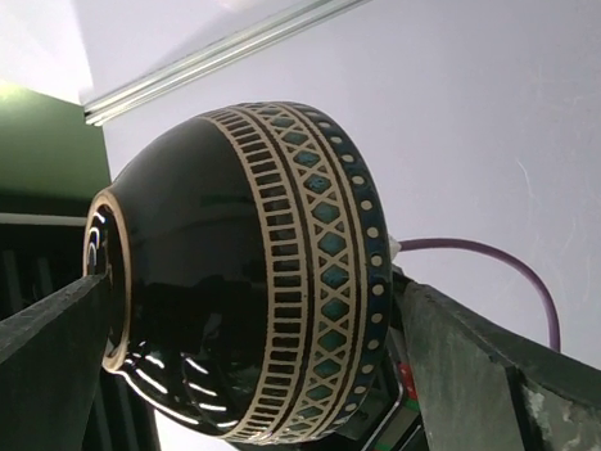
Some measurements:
- Work out how far the spot at column 480, row 189 is from the spot at column 284, row 165. (Unit: millimetres) Tell me briefly.
- About 622 millimetres, straight-line.
- How far away does the spot at column 393, row 433 sit from the point where this was shot (millimetres)? Tell me briefly.
- 210 millimetres, roughly.
- Is the spot at column 284, row 165 nearer to the point the photo was taken from than the spot at column 480, row 189? Write 1 for yes and 0 for no.
- 1
- How far does the spot at column 190, row 36 lie from the point of view of this shot (millimetres)? Tell me briefly.
- Roughly 814 millimetres.
- Is the spot at column 177, row 309 more distant from the camera than 100 millimetres? Write 1 for yes and 0 for no.
- 1
- is the spot at column 57, row 213 further away than 4000 millimetres from cam
Write 1 for yes and 0 for no.
- 0
